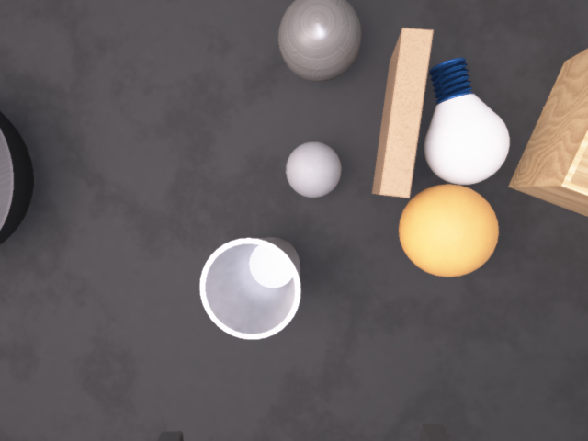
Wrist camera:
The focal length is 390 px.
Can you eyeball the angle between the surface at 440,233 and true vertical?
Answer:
68 deg
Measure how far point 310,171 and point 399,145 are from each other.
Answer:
7 cm
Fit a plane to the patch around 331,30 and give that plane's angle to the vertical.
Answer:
68 deg
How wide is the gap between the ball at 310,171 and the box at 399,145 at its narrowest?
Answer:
3 cm
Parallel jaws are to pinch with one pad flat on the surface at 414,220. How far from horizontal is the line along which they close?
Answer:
34 deg
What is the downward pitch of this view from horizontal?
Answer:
82 deg
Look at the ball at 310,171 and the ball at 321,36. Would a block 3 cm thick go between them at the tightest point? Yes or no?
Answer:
yes
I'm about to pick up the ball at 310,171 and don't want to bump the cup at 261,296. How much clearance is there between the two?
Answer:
4 cm
